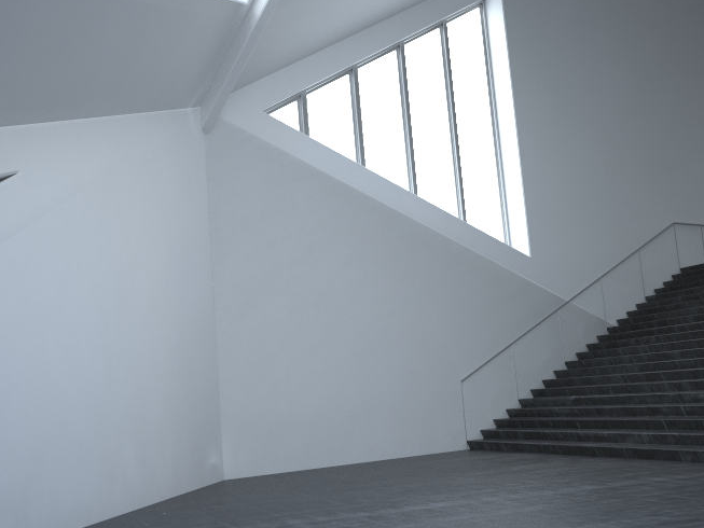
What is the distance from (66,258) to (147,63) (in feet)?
10.2

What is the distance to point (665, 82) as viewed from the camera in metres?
24.1

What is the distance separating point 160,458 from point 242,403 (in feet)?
9.97

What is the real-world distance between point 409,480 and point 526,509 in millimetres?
3814

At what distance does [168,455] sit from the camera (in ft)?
41.4

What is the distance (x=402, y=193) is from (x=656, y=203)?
795cm

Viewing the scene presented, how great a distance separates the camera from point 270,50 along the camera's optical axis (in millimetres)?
15856

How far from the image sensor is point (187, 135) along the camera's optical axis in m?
14.7

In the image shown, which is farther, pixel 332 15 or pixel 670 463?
pixel 332 15

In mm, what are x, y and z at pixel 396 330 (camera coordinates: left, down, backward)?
(-796, 1202, -17457)

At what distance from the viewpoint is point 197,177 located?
15.0m

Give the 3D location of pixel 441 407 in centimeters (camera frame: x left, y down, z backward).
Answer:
(-164, 266, -1784)

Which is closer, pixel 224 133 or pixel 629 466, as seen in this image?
pixel 629 466

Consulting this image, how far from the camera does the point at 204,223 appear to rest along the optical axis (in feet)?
49.6

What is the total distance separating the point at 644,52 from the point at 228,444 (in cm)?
1497

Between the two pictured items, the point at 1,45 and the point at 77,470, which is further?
the point at 77,470

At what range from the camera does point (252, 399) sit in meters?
15.4

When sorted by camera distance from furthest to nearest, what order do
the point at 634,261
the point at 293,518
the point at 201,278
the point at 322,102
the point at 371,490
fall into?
the point at 634,261 → the point at 322,102 → the point at 201,278 → the point at 371,490 → the point at 293,518

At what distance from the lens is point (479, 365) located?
61.0 ft

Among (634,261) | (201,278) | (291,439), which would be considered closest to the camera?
(201,278)

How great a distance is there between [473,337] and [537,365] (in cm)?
183

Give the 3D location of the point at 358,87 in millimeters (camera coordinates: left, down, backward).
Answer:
(-122, -3412, -18468)

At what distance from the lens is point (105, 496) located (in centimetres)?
1057
